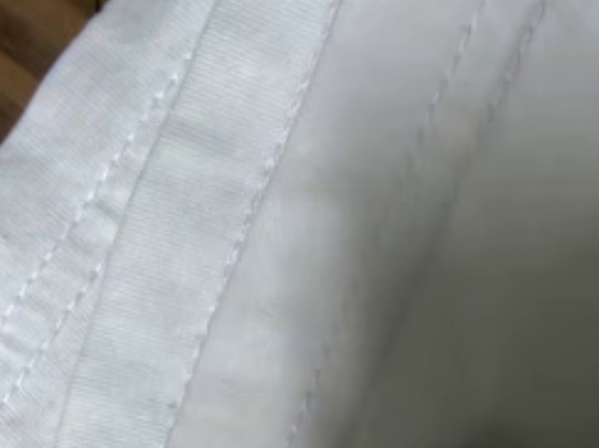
What's the z-distance of the point at (183, 340) from the camera (cm)? Leave out the unit.
10.3
Distance, the point at (260, 180) to the point at (538, 358) (cm)? Leave out the unit.
3.9
Along the viewing direction, how far away is the point at (260, 180) (cm)? Leave out the unit.
9.9
